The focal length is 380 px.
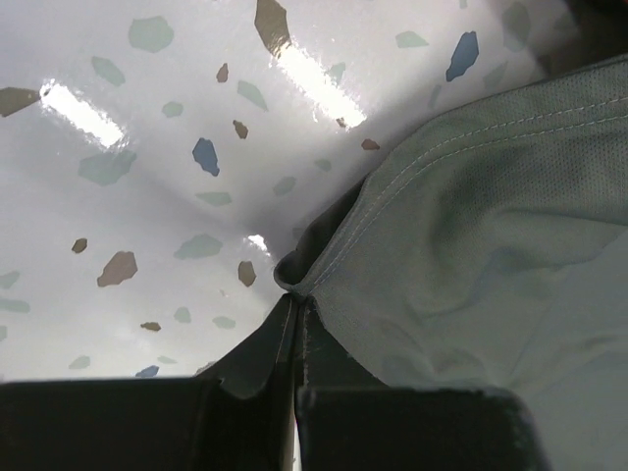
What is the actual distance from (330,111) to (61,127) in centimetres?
10.2

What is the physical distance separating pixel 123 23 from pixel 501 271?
207 millimetres

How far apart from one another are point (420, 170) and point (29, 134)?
0.523 feet

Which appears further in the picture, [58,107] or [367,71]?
[367,71]

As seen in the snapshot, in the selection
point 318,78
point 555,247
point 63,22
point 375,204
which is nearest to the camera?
point 63,22

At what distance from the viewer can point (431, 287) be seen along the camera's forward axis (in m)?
0.206

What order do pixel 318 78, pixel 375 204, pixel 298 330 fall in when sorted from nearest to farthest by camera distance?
1. pixel 298 330
2. pixel 318 78
3. pixel 375 204

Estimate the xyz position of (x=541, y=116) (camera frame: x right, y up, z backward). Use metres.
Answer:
(0.095, 0.053, -0.163)

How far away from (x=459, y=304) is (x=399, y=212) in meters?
0.070

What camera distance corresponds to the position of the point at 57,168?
0.142 metres

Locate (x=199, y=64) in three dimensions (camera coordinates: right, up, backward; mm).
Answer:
(-45, 65, -141)

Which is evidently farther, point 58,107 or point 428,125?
point 428,125

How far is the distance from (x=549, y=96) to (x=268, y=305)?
0.517ft

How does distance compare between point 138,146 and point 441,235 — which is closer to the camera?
point 138,146

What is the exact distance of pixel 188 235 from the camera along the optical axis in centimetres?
16.7

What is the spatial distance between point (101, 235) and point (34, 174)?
0.032 metres

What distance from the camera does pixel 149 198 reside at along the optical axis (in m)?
0.156

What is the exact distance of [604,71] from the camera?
147 millimetres

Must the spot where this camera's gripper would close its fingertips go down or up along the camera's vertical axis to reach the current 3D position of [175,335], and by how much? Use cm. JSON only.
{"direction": "down", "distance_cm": 2.3}

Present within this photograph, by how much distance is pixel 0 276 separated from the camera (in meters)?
0.152

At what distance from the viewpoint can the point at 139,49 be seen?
0.134 metres

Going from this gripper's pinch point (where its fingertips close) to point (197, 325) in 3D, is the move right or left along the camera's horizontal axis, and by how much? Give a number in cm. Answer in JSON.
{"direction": "left", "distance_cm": 5.2}

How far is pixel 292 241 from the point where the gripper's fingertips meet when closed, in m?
0.041

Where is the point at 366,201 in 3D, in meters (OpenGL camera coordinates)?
(0.021, 0.017, -0.174)

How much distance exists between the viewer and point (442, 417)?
0.032 meters

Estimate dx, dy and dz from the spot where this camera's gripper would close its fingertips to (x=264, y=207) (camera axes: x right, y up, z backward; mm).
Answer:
(-17, 38, -23)

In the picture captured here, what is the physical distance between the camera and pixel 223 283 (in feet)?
0.594
